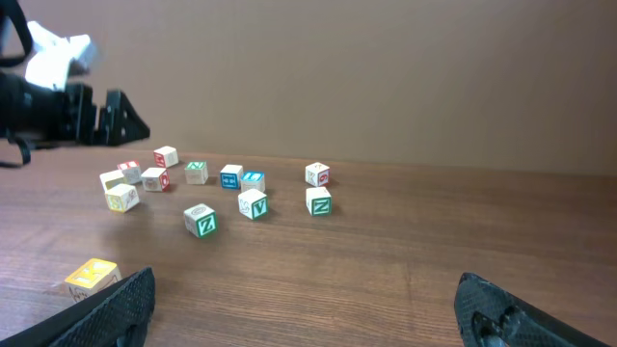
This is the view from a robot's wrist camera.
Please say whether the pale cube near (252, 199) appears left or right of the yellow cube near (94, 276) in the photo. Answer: right
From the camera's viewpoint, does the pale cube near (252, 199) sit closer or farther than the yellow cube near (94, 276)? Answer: farther
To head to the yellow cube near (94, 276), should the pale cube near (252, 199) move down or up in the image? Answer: down
